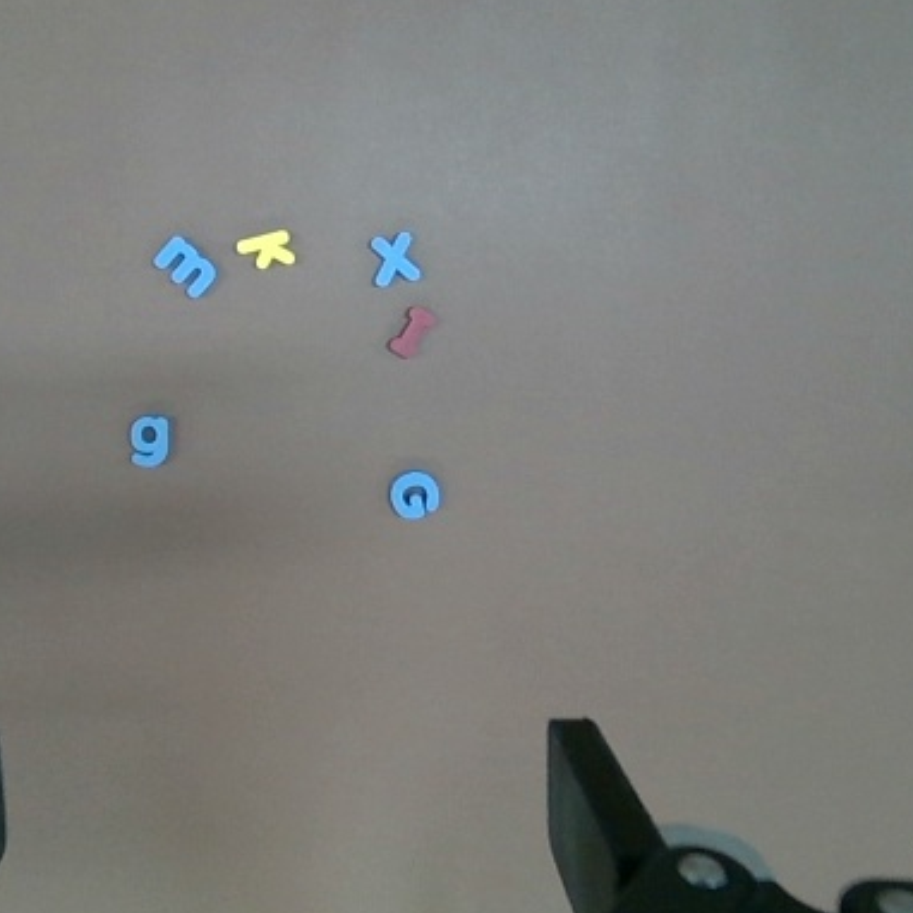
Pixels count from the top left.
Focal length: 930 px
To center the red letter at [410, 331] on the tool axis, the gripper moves 6 cm to the right and 5 cm up.
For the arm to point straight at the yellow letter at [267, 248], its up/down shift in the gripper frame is 10 cm up.
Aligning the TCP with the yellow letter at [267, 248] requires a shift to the left.
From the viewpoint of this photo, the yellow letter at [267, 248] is 59 cm away.
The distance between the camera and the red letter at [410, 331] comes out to 59 cm.
